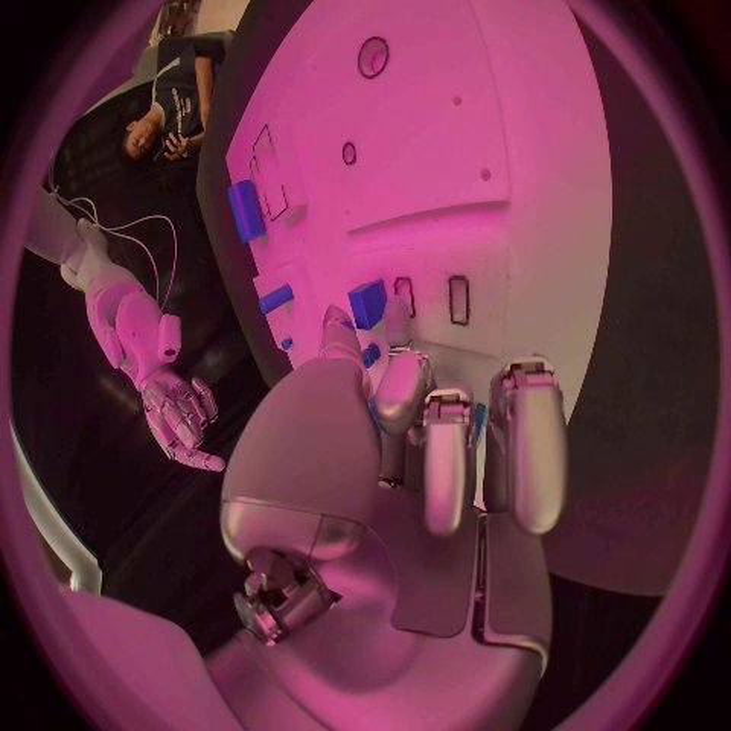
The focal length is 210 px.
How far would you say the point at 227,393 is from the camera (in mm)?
1060

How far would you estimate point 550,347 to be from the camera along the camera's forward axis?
8.7cm

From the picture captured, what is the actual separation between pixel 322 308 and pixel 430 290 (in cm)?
12.8

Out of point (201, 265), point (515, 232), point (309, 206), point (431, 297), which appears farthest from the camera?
point (201, 265)

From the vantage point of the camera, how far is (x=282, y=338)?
0.297m

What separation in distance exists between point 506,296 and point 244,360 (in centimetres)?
132.2

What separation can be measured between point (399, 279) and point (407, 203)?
39mm

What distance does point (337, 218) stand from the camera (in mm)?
143

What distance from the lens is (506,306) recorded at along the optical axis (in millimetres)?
96

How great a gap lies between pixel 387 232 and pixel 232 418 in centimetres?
125.9

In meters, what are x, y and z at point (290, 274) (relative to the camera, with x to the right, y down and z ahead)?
(-0.086, -0.079, 0.206)

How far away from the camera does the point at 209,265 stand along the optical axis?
817mm

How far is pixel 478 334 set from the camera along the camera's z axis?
0.109 m

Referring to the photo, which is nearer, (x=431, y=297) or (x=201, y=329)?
(x=431, y=297)

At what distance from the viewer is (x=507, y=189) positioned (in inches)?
2.63

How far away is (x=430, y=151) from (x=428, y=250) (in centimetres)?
4.3

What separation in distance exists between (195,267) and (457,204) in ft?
3.925

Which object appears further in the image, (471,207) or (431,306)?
(431,306)

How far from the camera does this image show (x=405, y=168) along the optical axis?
9.0cm

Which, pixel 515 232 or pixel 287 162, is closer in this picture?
pixel 515 232

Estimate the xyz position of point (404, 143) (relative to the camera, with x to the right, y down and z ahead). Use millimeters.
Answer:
(18, -93, 83)

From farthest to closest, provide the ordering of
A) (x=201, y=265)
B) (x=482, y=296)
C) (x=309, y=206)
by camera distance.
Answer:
(x=201, y=265) → (x=309, y=206) → (x=482, y=296)

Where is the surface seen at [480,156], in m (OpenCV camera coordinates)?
(0.050, -0.076, 0.066)
